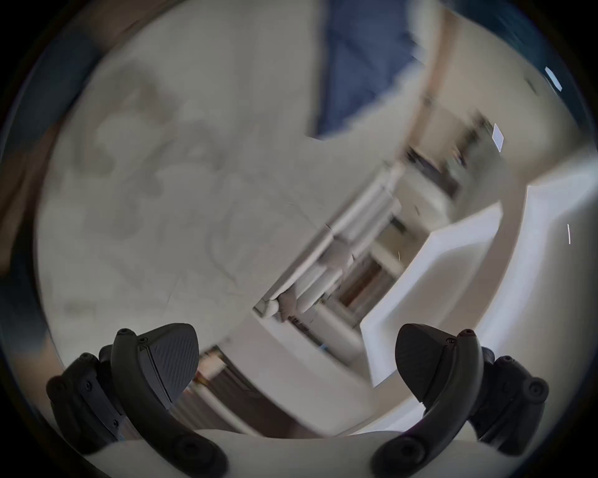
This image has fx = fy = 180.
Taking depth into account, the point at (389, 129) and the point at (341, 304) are 572.6 cm apart.
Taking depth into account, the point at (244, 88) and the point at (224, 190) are 20.4 cm apart.
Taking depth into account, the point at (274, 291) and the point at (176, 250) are 178.0 cm apart.
